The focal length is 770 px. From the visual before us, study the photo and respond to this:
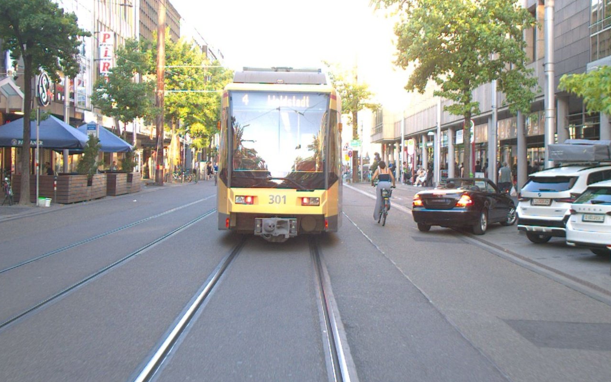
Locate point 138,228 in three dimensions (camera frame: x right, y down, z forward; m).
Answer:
(-4.10, 0.86, 18.97)

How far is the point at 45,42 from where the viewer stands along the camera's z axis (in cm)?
2708

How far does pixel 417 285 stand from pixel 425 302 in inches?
52.5

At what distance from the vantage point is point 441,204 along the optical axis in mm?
18890

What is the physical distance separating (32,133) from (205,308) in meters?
24.0

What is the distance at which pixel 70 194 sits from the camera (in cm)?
2837

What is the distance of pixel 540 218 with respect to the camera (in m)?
15.9

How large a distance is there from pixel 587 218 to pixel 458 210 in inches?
205

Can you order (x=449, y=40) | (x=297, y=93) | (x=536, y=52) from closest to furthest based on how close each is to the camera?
(x=297, y=93)
(x=449, y=40)
(x=536, y=52)

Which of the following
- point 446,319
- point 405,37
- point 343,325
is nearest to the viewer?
point 343,325

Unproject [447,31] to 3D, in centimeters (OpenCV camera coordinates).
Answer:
(463, -493, 2498)

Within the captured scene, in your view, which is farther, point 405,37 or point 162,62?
point 162,62

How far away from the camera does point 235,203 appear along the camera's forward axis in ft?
45.3

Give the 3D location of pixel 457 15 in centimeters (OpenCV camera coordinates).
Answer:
(470, -518, 2379)

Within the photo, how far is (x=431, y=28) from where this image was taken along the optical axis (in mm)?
24000

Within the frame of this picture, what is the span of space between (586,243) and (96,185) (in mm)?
22885

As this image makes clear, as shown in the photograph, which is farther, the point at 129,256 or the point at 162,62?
the point at 162,62

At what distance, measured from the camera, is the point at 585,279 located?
11.7 meters

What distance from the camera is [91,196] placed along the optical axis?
103 ft

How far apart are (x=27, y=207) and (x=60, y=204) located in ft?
6.97

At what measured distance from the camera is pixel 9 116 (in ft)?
119

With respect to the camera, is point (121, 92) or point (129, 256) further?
point (121, 92)

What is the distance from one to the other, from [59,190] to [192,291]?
20.4 m
